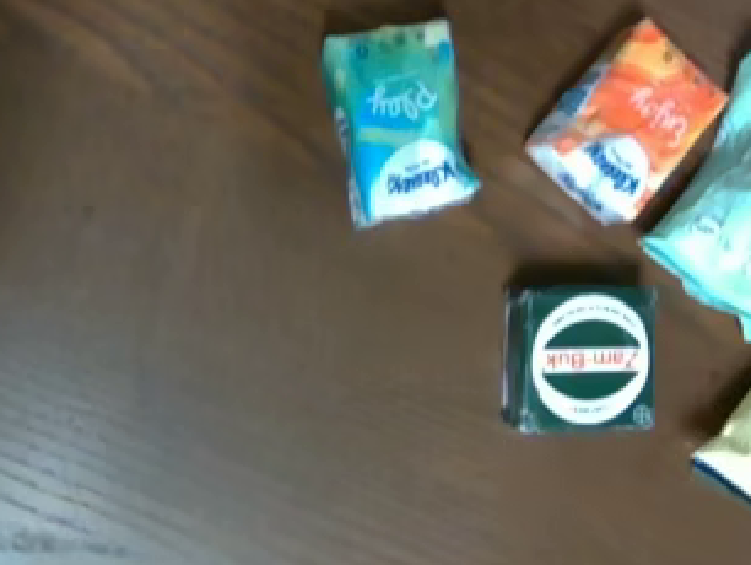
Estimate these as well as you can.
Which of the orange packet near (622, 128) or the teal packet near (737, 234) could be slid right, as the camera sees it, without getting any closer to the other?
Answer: The teal packet
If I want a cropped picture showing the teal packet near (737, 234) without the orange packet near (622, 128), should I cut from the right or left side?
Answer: Left
